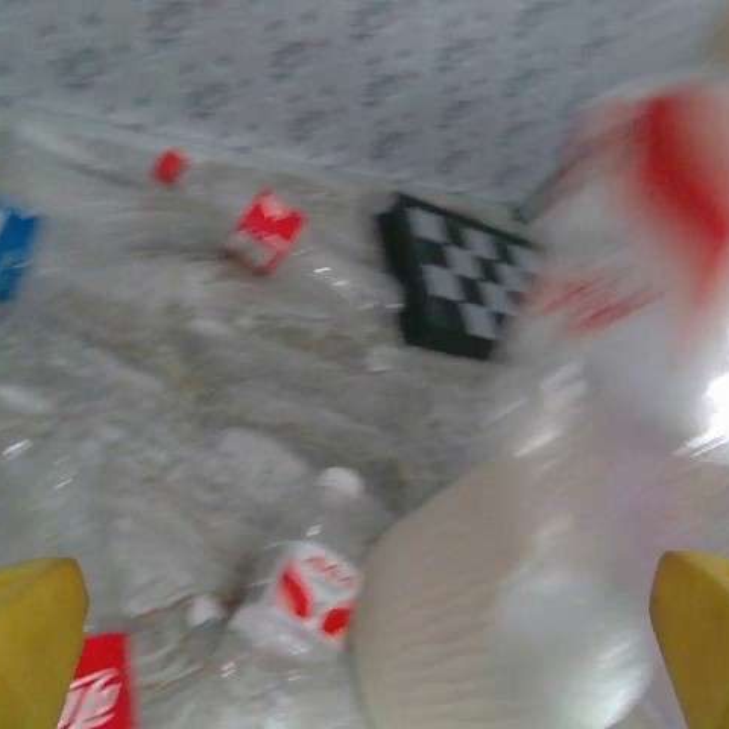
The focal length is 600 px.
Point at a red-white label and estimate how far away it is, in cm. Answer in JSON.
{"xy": [269, 227], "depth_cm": 49.9}
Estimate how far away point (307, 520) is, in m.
0.448
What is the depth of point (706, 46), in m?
0.754
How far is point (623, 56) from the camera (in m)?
0.719
